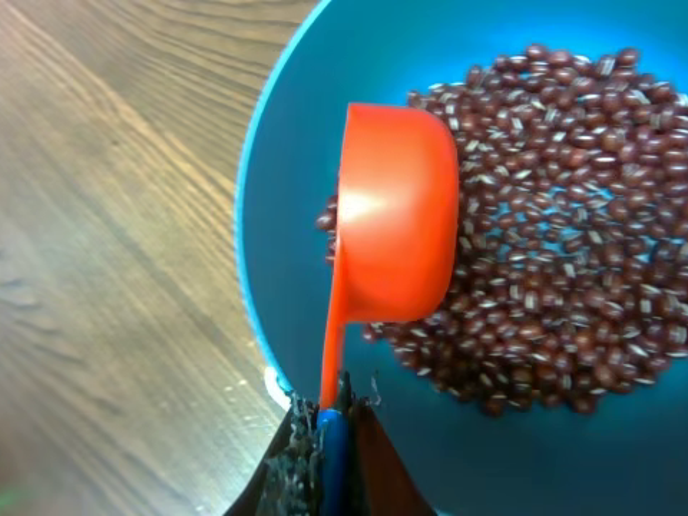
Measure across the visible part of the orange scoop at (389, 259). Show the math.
True size ≈ 3.0 cm
Opposite edges: (336, 255), (452, 265)
Size in the image = √((452 - 336)² + (265 - 255)²) = 116 px
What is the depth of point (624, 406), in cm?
14.6
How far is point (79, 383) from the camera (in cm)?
32.0
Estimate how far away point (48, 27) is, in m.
0.373
